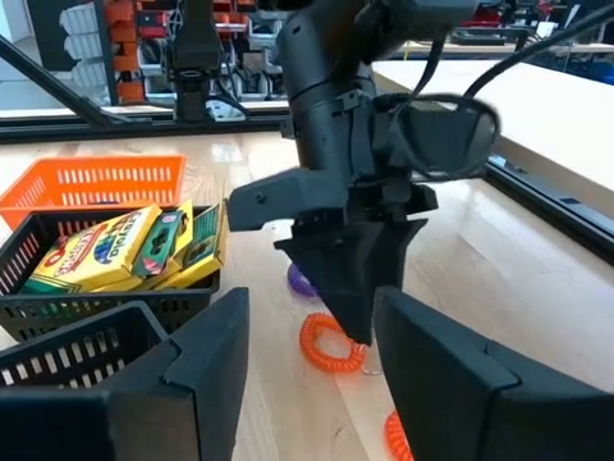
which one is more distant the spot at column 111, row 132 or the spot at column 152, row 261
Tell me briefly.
The spot at column 111, row 132, by depth.
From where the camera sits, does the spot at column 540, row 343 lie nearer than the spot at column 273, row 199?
nope
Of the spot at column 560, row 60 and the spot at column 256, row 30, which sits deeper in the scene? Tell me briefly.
The spot at column 560, row 60 is farther.
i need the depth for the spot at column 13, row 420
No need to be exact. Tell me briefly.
I'd estimate 3 cm.
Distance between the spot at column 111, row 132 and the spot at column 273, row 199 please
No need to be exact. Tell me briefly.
53 cm or so.
